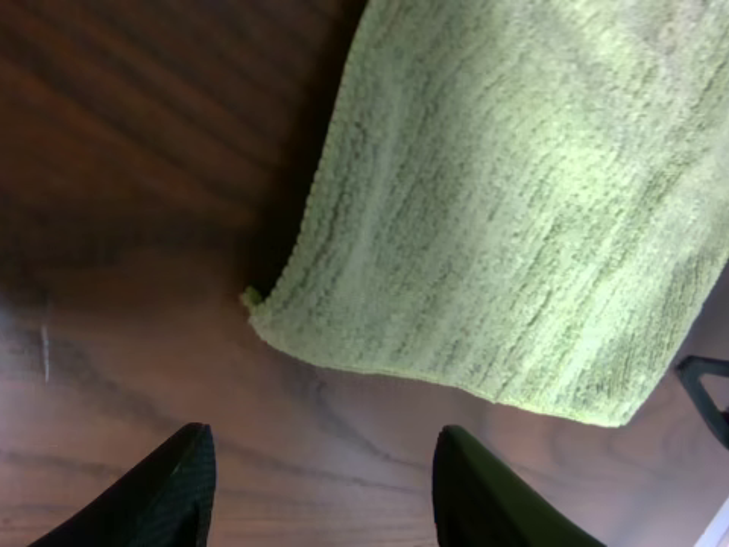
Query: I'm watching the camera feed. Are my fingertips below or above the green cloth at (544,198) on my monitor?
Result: Below
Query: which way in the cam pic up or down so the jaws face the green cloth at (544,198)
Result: Up
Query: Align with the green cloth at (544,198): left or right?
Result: Right
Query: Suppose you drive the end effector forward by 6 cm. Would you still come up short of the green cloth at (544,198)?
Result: Yes
